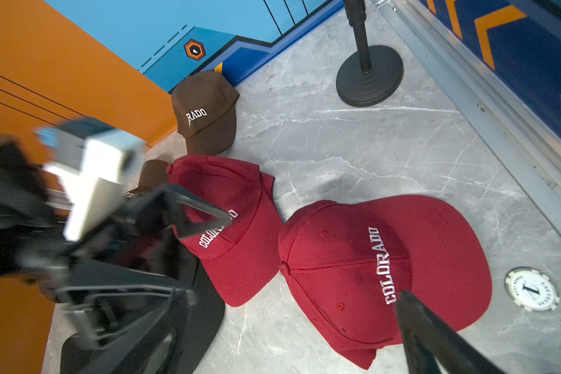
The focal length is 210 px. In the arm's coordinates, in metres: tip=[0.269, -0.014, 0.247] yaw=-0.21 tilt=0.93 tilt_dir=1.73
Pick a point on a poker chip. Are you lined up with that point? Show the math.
Poker chip: at (531, 288)
Spot straight below the gripper: (353, 286)
Gap right in the picture ≈ 0.168 m
Gap up in the picture ≈ 0.000 m
Picture right, in the arm's axes = (cos(yaw), sin(yaw)) = (cos(-0.21), sin(-0.21)) = (0.978, -0.208)
Picture up, in the arm's axes = (-sin(yaw), cos(yaw)) = (0.208, 0.978)
Move = gap right · picture right + gap up · picture up = 0.168 · (0.978, -0.208) + 0.000 · (0.208, 0.978) = (0.164, -0.035) m
Goal = tip + move = (0.269, -0.014) + (0.164, -0.035) = (0.433, -0.049) m
Length of the move = √(0.164² + (-0.035)²) = 0.168 m
Lined up (within 0.02 m)? 0.168 ≥ 0.02, so no
